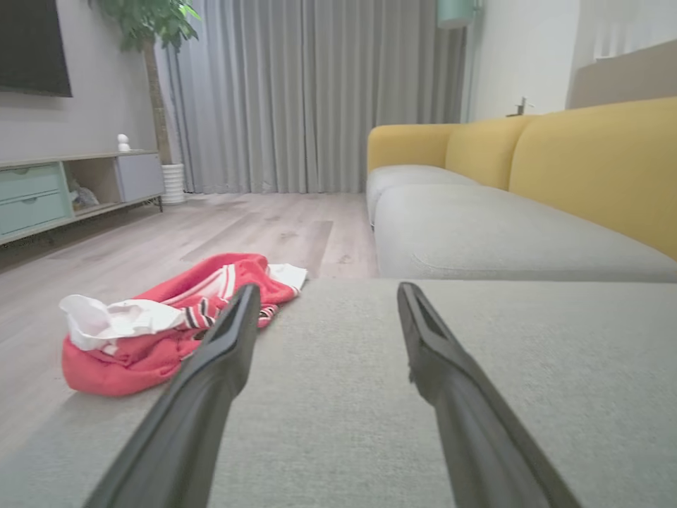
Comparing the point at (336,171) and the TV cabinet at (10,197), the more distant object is the point at (336,171).
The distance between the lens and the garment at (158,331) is 0.3 m.
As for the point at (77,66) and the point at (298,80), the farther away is the point at (298,80).
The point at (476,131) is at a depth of 2.1 m.
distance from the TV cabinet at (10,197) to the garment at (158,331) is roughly 2.0 m
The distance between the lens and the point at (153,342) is 0.3 m.
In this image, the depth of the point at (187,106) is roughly 3.7 m.
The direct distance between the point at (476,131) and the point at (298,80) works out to 2.2 m.
